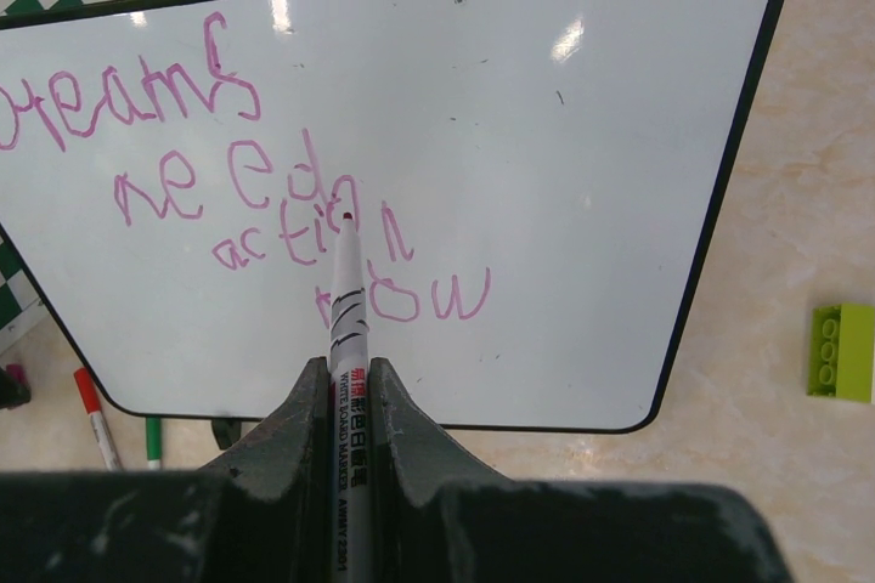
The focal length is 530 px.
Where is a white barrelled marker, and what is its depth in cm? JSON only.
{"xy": [346, 292], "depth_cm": 14.7}
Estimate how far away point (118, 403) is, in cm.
43.5
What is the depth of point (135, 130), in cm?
27.6
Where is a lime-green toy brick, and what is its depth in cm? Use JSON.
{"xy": [844, 352], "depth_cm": 34.0}
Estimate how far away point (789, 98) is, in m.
0.396
